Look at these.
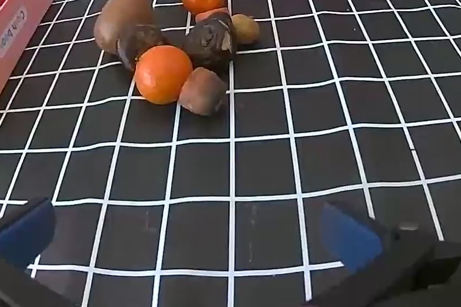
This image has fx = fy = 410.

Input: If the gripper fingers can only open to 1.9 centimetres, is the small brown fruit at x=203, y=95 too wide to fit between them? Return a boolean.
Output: true
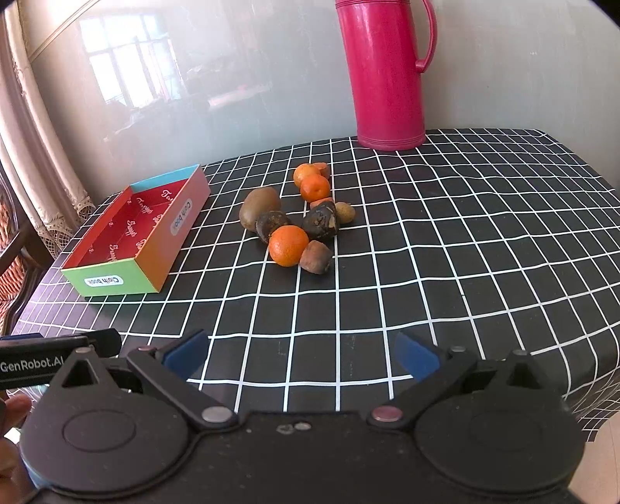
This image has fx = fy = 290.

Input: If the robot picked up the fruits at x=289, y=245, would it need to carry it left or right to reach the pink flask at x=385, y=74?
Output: right
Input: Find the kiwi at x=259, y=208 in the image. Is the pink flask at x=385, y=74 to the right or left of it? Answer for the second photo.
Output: right
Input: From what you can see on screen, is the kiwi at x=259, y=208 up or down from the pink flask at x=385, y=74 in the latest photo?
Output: down
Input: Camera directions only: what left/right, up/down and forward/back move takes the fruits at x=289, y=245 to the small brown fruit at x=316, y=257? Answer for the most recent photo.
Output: 2.7 centimetres to the right / 1.1 centimetres down / 0.8 centimetres back
